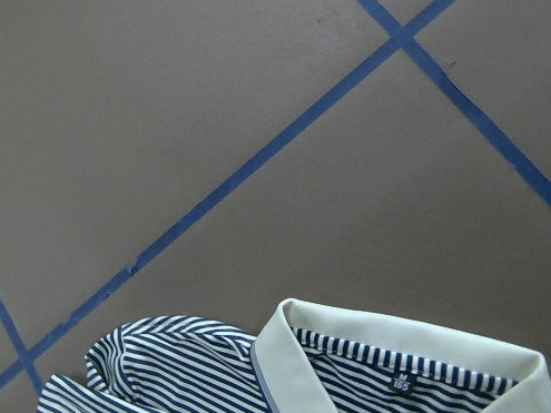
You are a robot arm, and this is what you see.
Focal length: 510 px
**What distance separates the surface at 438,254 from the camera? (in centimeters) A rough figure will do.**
Around 33 centimeters.

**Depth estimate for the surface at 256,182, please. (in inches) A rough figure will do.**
It's roughly 15 inches from the lens.

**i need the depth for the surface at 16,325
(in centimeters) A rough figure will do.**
Somewhere near 43 centimeters.

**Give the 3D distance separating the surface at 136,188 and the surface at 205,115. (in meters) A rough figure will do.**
Approximately 0.08 meters.

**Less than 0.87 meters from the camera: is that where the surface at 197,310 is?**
Yes

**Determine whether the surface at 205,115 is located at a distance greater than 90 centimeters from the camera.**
No

